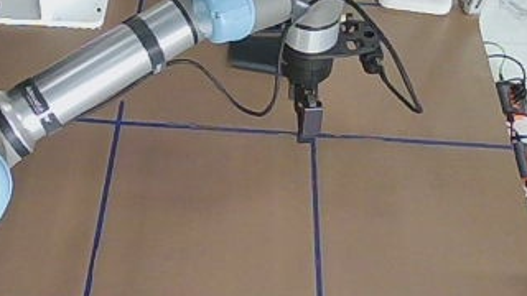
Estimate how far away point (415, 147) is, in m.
1.22
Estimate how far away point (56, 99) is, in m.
0.78
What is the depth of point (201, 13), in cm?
72.7
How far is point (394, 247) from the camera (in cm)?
109.5
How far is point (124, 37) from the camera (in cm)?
79.4
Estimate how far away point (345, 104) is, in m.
1.29
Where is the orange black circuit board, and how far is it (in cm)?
(513, 94), 138.0 cm
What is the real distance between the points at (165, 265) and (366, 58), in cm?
50.4
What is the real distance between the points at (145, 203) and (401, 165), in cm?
50.6
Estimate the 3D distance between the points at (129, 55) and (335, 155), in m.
0.57
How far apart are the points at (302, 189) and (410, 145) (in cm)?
25.3
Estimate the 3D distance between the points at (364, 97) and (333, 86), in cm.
7.0
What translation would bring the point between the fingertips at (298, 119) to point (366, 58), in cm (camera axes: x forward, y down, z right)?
-13.7, -7.7, 6.9
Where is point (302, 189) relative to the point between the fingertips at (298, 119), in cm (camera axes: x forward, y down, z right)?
19.7, 12.7, 3.9
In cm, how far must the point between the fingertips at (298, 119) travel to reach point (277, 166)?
24.3
